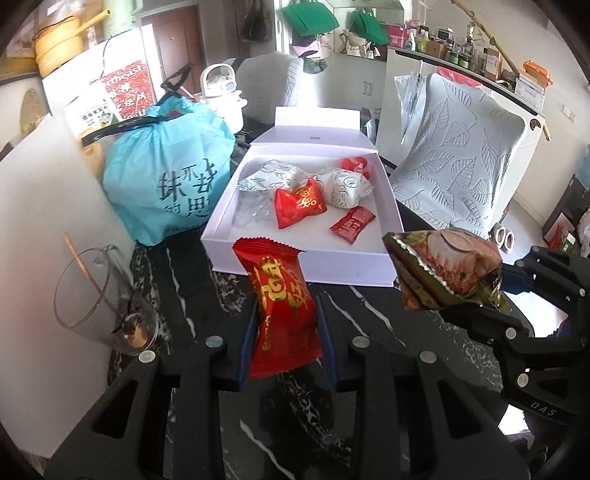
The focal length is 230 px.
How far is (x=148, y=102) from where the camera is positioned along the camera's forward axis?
2.020 feet

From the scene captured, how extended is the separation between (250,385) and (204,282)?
0.451ft

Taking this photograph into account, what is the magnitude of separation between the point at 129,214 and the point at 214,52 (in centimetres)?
366.1

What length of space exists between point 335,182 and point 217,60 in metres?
3.617

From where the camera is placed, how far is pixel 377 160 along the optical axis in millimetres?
342

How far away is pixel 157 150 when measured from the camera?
223 millimetres

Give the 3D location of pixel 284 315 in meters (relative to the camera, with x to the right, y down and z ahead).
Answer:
(-0.002, 0.036, 0.101)

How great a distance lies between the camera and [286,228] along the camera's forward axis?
0.307m

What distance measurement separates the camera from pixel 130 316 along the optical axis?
168mm

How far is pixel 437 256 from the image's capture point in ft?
0.278

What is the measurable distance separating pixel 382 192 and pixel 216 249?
9.59 inches

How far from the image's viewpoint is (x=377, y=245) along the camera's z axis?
28.8 centimetres

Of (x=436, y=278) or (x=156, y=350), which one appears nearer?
(x=436, y=278)

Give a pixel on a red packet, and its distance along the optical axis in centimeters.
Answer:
(282, 307), 10.1 centimeters

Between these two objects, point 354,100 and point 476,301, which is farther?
point 354,100

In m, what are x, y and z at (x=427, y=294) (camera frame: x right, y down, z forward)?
(0.065, 0.027, 0.089)

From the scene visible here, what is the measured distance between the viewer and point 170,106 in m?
0.249

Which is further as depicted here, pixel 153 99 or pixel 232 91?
pixel 153 99
